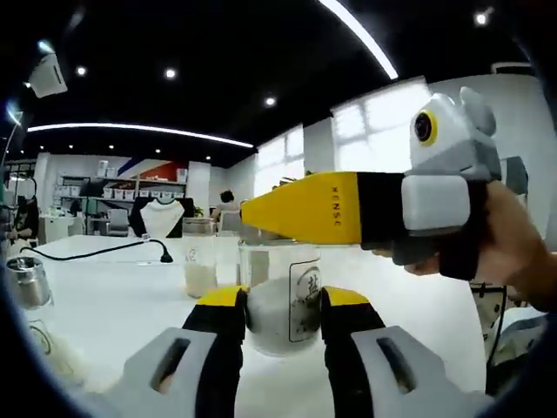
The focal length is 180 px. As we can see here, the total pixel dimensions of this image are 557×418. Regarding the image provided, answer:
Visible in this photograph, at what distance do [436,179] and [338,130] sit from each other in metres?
2.970

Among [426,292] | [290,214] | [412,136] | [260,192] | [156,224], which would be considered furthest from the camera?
[260,192]

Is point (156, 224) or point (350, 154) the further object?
point (350, 154)

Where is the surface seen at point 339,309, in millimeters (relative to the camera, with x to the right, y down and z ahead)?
(27, 49, 75)

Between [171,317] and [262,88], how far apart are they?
3.197 meters

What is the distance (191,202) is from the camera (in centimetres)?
107.8

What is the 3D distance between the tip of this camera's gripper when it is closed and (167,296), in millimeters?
215

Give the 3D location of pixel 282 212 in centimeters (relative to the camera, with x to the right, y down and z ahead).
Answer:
(-0.1, 0.2, 6.5)

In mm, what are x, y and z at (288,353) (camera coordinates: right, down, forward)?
(2, 80, 77)

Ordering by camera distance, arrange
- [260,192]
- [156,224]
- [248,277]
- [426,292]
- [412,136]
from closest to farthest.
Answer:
[248,277]
[412,136]
[426,292]
[156,224]
[260,192]

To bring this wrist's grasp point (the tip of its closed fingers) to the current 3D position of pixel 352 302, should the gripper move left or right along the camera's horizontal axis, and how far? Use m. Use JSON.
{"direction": "right", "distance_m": 0.037}

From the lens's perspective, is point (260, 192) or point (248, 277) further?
point (260, 192)

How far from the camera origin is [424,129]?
9.4 centimetres

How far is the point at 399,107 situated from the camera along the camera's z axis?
1833 mm

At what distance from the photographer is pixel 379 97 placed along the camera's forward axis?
2033mm

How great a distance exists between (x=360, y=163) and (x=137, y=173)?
5.238 m

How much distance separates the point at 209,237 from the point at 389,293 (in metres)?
0.298

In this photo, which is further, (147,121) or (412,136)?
(147,121)

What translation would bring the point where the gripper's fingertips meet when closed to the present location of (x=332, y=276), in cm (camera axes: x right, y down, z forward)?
(10.7, 9.7, 23.6)

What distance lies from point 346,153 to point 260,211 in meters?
2.752

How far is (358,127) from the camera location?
2.365 m

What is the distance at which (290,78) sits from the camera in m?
2.326

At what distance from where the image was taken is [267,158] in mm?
4085

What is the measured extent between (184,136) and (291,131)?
2.694 m

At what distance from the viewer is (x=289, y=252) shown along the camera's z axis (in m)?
0.082

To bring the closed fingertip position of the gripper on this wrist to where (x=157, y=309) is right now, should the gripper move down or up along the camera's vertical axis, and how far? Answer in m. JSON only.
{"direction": "down", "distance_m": 0.083}

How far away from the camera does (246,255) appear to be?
0.289ft
